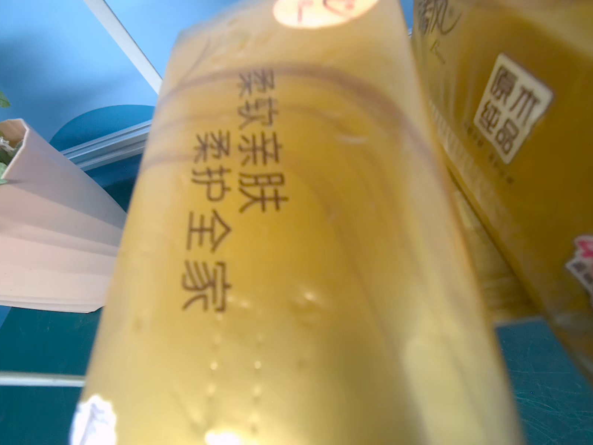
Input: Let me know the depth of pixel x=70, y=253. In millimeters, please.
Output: roughly 294 mm
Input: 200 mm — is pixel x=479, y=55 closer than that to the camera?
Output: yep
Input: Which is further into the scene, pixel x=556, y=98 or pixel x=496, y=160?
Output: pixel x=496, y=160
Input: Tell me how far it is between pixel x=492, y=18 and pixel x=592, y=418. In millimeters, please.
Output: roughly 263 mm
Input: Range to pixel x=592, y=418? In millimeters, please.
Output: roughly 166 mm
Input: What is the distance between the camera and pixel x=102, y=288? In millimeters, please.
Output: roughly 341 mm
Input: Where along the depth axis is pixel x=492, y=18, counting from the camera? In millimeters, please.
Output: roughly 79 mm
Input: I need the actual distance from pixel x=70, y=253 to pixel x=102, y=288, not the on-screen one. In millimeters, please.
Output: roughly 69 mm
